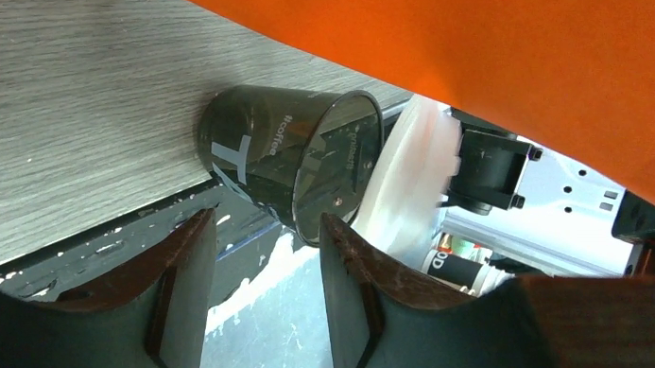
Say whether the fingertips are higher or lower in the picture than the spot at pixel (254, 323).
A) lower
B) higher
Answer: B)
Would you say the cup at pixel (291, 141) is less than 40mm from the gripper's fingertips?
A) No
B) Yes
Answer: A)
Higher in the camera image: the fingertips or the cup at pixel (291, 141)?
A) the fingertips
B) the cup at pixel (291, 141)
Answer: B)
